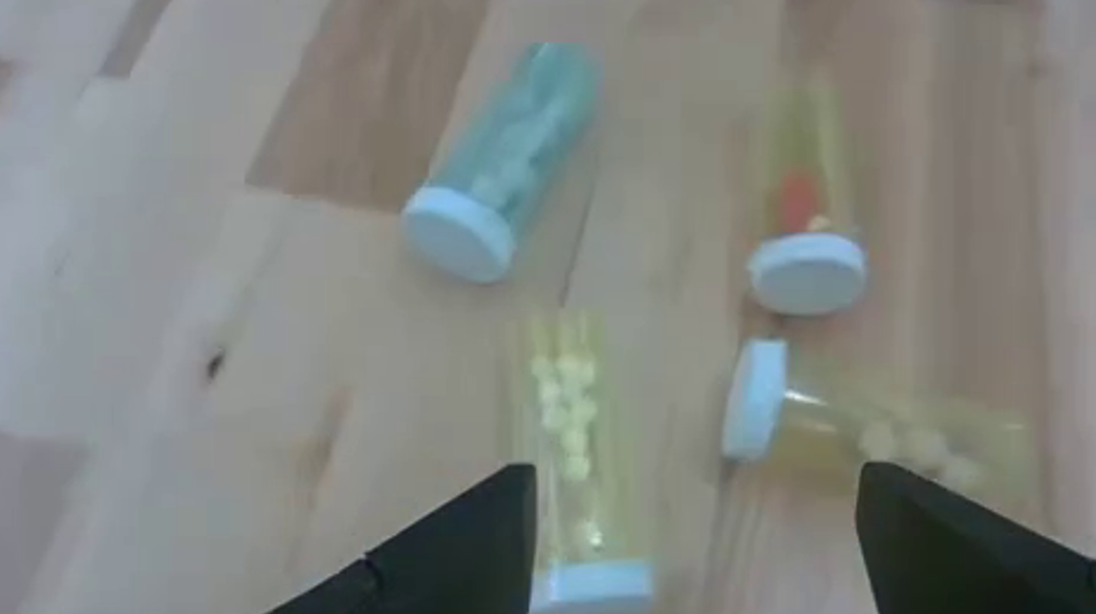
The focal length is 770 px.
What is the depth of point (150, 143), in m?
0.20
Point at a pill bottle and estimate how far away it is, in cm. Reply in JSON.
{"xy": [473, 205], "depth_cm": 17.2}
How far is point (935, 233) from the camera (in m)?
0.21
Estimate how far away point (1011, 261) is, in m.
0.20
